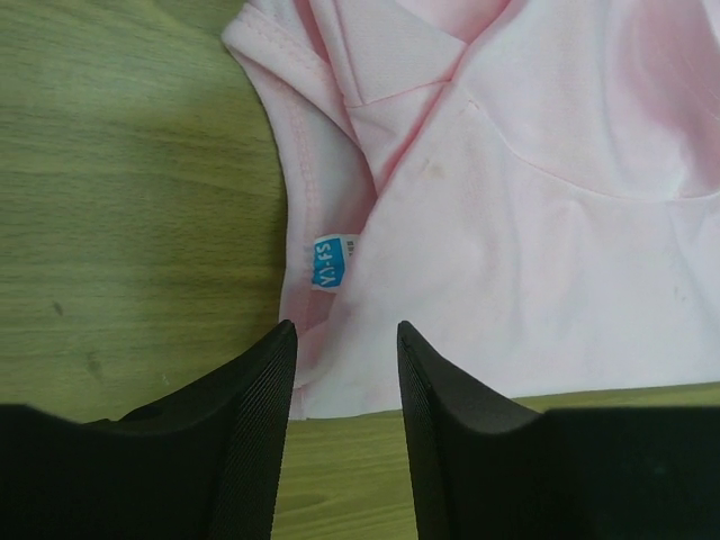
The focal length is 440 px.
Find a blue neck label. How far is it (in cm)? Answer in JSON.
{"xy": [326, 261], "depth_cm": 17.6}
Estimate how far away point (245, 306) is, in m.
0.182
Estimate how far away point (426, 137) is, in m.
0.160
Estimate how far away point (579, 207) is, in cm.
20.8
